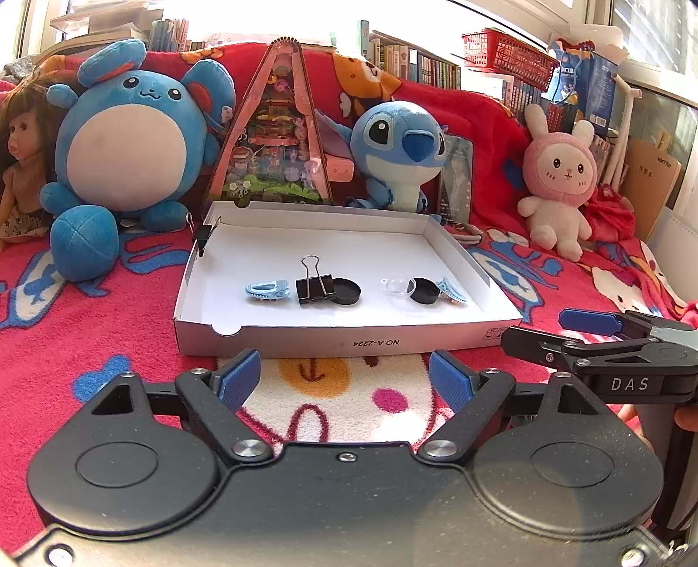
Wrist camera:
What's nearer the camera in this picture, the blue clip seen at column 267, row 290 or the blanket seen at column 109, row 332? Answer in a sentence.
Comparing the blue clip seen at column 267, row 290 with the blanket seen at column 109, row 332, the nearer to the camera is the blanket.

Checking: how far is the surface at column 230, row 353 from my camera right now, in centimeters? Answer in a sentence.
The camera is separated from the surface at column 230, row 353 by 22.2cm.

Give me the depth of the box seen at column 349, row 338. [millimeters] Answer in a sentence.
From where the picture was taken, the box seen at column 349, row 338 is about 236mm away.

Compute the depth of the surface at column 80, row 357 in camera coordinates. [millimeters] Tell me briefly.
The surface at column 80, row 357 sits 181mm from the camera.

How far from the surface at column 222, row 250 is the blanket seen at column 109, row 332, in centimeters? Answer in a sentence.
From the blanket seen at column 109, row 332 to the surface at column 222, row 250 it is 15.9cm.

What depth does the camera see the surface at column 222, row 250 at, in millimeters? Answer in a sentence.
From where the picture was taken, the surface at column 222, row 250 is about 340mm away.

